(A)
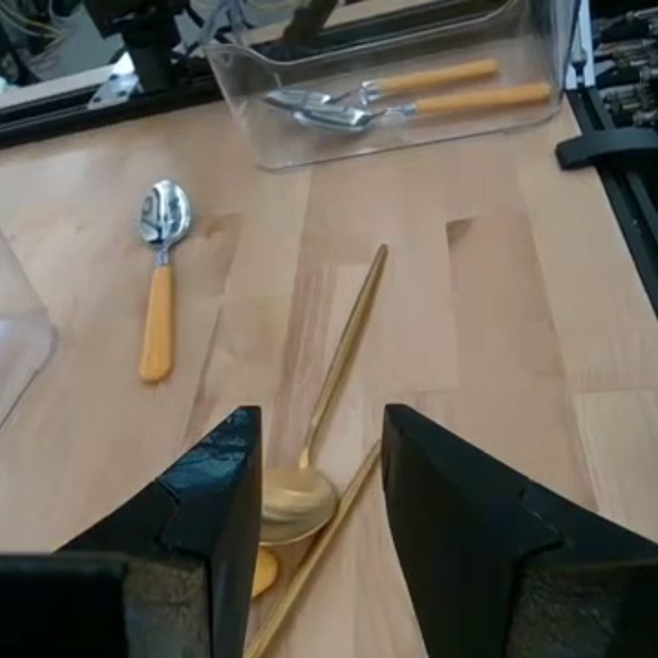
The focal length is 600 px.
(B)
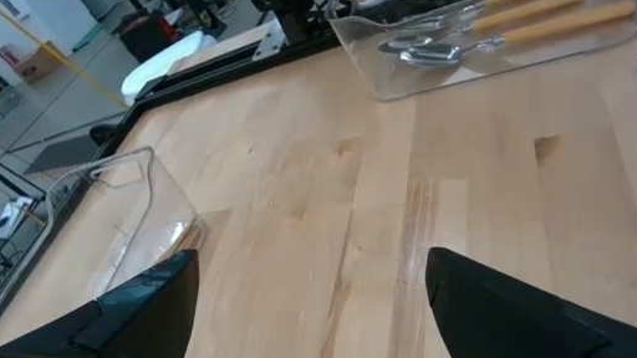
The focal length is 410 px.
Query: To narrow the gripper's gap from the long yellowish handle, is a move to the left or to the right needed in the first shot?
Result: Left.
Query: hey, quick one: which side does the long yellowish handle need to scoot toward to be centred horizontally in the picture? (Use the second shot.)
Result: Left.
